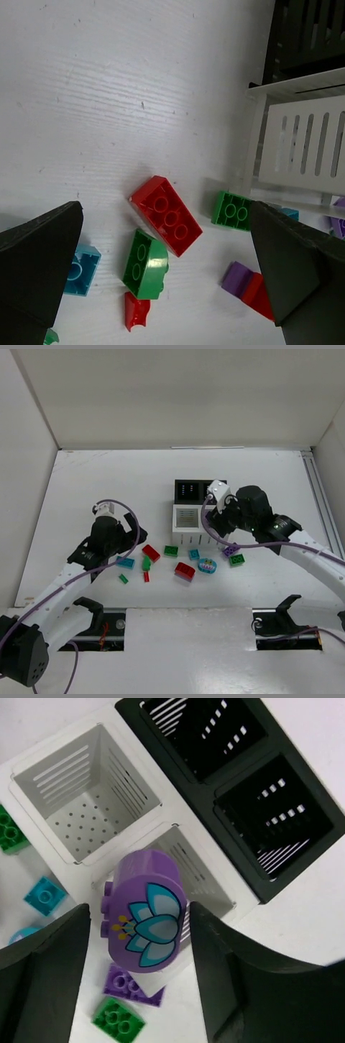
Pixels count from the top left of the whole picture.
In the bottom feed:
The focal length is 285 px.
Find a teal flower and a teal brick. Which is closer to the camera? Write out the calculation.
Teal flower: pixel (144, 906), depth ≈ 14.3 cm
Teal brick: pixel (45, 895), depth ≈ 29.5 cm
Comparison: 14.3 < 29.5
Closer to the camera: teal flower
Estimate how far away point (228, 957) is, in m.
0.08
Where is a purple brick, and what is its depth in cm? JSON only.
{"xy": [126, 985], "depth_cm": 29.7}
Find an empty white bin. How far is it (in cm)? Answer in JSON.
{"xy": [72, 770], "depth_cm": 24.0}
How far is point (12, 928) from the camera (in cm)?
30.3
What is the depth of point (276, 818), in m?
0.29
